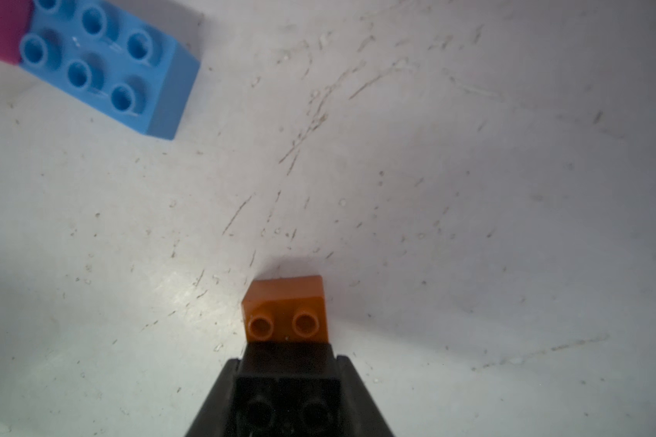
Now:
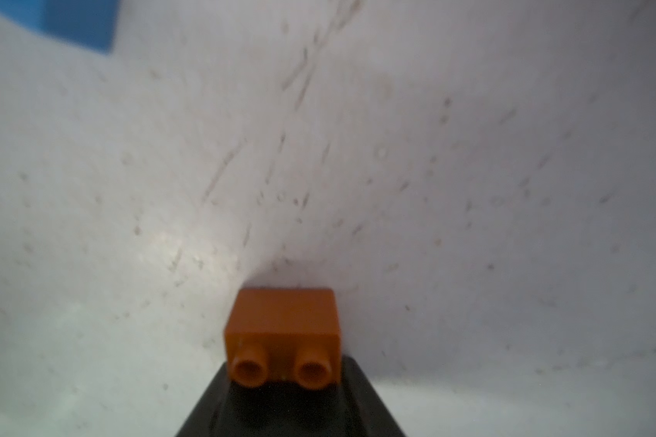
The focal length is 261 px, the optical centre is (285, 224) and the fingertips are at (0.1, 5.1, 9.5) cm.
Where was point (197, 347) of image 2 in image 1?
[208, 351]
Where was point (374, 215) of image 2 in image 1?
[340, 245]
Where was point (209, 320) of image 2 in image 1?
[220, 326]
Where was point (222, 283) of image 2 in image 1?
[232, 295]
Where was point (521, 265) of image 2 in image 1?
[441, 280]
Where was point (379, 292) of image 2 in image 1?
[347, 302]
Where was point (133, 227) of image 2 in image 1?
[170, 252]
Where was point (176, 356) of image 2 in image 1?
[191, 360]
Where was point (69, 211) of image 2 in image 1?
[124, 240]
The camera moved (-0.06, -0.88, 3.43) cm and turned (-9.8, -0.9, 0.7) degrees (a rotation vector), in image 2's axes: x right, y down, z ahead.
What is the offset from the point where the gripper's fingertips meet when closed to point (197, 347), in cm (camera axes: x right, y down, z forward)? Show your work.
Same point in image 1: (208, 351)
Lens distortion: small
Corrected for the turn = (208, 351) rotated by (9.8, 0.9, -0.7) degrees = (218, 300)
Parallax in y = 300 - 347 = -47 px
Pixels from centre = 300 - 224 = 76 px
Depth = (focal length × move down - pixels from centre × move ahead) / parallax = (261 × (-0.88) - 76 × 3.43) / (-47) = (-229.68 - 260.68) / (-47) = -490.36 / (-47) = 10.4 cm
Right of the camera ≈ -3.5 cm
Down from the camera ≈ 4.6 cm
Offset = (right, down, depth) - fingertips = (-3.5, 4.6, 10.4) - (0.1, 5.1, 9.5) = (-3.6, -0.5, 0.9) cm
If I closed now, would that point be between the fingertips? maybe
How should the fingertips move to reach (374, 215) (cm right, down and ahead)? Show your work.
Same point in image 1: (340, 245)
Lens distortion: small
Corrected for the turn = (340, 245) rotated by (9.8, 0.9, -0.7) degrees = (344, 200)
Parallax in x = 344 - 374 = -30 px
Pixels from centre = 344 - 285 = 59 px
Depth = (focal length × move right - pixels from centre × move ahead) / parallax = (261 × (-0.06) - 59 × 3.43) / (-30) = (-15.66 - 202.37) / (-30) = -218.03 / (-30) = 7.3 cm
Right of the camera = (x - centre x) × depth / focal length = (374 - 285) × 7.3 / 261 = 2.5 cm
Down from the camera = (y - centre y) × depth / focal length = (215 - 224) × 7.3 / 261 = -0.3 cm
Offset = (right, down, depth) - fingertips = (2.5, -0.3, 7.3) - (0.1, 5.1, 9.5) = (2.4, -5.4, -2.2) cm
If I closed now, would that point be between the fingertips? no
